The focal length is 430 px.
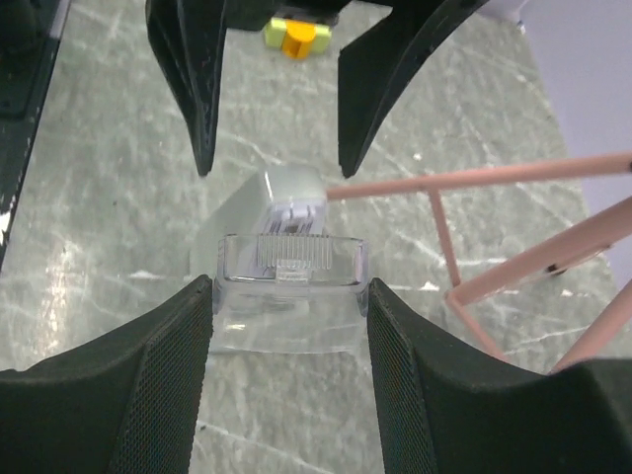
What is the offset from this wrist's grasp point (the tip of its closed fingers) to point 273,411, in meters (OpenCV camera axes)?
(-0.029, 0.136, 0.228)

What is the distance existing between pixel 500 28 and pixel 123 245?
0.714 meters

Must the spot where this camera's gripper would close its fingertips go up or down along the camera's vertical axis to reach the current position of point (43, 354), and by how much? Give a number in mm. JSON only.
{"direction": "down", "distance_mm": 77}

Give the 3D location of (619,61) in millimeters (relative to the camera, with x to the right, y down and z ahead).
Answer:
(430, -248, 610)

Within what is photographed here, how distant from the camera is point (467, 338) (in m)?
0.469

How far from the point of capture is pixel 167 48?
0.662ft

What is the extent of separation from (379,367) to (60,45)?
520 millimetres

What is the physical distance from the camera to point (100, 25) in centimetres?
49.0

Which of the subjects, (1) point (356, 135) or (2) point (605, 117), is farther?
(2) point (605, 117)

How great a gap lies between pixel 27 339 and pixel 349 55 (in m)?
0.329

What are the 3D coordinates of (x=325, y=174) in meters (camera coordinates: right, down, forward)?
(0.010, -0.073, 0.501)

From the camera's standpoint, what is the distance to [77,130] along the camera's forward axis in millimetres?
428

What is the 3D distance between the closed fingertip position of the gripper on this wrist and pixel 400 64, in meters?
0.129

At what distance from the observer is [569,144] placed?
669 mm

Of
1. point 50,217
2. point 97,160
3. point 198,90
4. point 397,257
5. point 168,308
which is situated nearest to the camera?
point 168,308

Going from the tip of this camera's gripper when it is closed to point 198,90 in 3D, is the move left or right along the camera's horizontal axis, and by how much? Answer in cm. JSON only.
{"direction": "left", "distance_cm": 4.2}

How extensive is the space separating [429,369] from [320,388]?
0.346 metres

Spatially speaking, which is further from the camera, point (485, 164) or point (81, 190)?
point (485, 164)

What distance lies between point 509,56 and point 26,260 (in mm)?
749

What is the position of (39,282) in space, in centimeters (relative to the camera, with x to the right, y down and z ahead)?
(-23.7, 3.9, 36.0)

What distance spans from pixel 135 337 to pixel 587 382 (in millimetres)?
84

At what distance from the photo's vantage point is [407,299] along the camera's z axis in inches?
18.35

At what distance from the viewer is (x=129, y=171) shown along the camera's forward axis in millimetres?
428

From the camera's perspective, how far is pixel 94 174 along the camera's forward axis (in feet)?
1.361

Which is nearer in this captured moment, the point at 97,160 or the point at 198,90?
the point at 198,90

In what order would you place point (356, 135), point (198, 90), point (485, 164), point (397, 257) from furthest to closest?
point (485, 164), point (397, 257), point (356, 135), point (198, 90)

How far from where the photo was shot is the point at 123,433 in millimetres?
75
